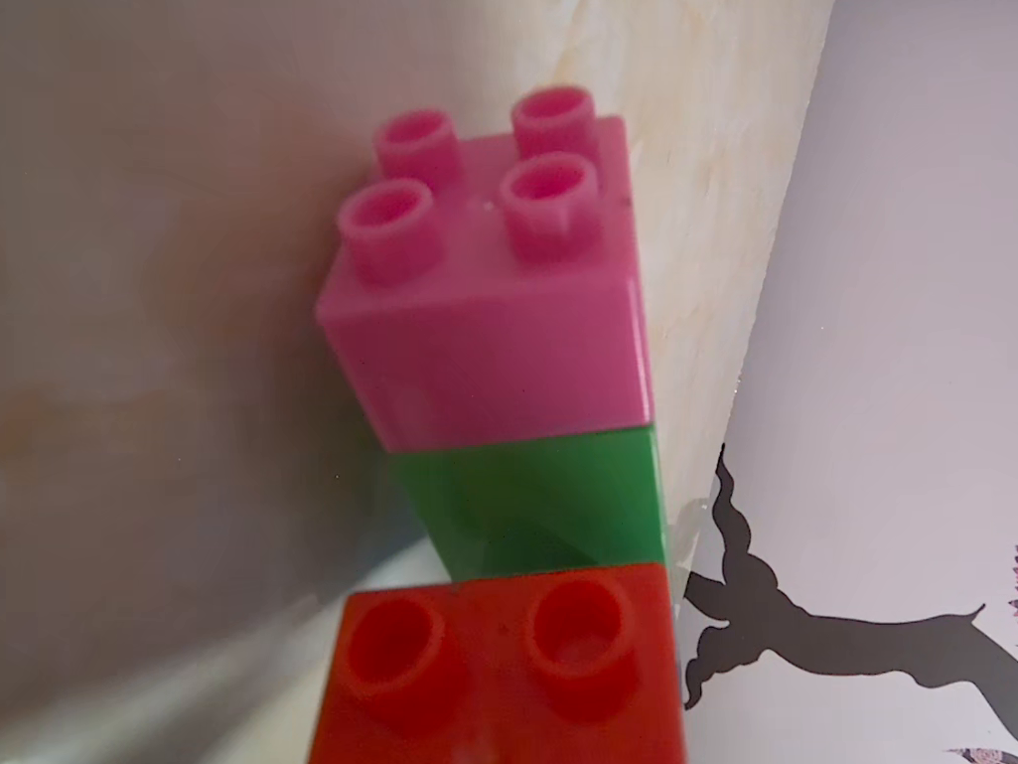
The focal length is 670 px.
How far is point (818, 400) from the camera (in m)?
0.557
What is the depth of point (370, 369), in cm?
7.5
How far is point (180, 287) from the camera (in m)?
0.065
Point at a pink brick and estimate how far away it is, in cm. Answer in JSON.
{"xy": [482, 300], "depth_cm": 6.7}
